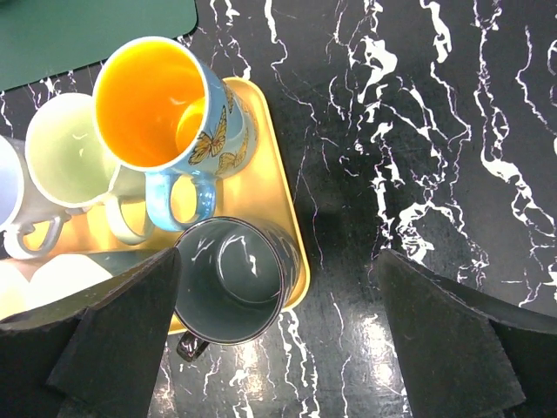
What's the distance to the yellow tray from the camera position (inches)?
12.8in
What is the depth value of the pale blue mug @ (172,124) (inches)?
11.4in
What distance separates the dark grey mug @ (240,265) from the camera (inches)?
12.6in
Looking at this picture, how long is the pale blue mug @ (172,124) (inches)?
5.2in
